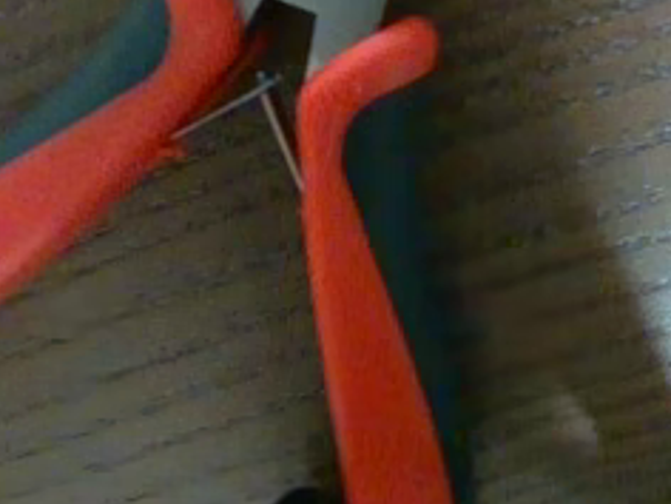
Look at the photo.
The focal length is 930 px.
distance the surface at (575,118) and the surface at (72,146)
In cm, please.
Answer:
Estimated: 4.6 cm.
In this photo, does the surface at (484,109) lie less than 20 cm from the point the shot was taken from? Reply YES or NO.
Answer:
YES
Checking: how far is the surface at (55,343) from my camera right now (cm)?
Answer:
Maybe 10.2 cm.
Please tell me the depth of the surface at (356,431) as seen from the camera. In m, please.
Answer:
That's 0.090 m.
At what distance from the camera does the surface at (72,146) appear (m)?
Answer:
Estimated at 0.088 m.
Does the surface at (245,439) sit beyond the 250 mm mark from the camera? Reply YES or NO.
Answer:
NO
